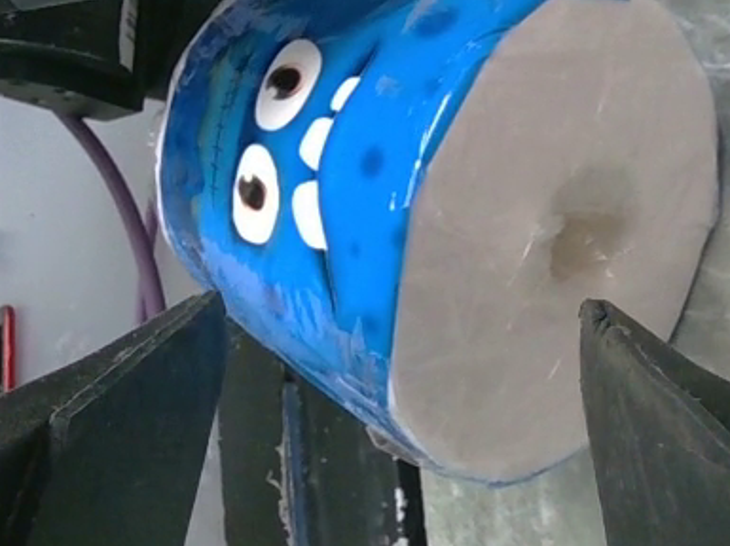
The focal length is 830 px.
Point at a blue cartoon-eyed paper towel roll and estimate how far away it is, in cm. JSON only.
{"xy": [438, 145], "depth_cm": 14.1}
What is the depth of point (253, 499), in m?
0.347
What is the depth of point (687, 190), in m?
0.196
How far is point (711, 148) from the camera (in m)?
0.199
